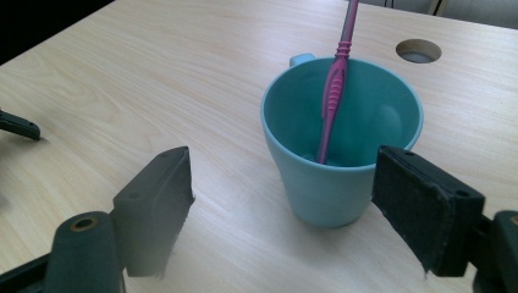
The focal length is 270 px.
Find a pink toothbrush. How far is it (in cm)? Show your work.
Pixel: (335, 82)
Edge pixels: (326, 78), (345, 83)
Size in the image = √((345 − 326)² + (83 − 78)²) = 20 px
True size ≈ 1.3 cm
Depth = focal length × true size ÷ size in the image = 270 × 1.3 ÷ 20 = 17.6 cm
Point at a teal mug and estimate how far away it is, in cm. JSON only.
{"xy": [378, 120], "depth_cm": 18.3}
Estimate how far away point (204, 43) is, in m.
0.393
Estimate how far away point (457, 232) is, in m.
0.065
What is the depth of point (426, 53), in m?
0.335
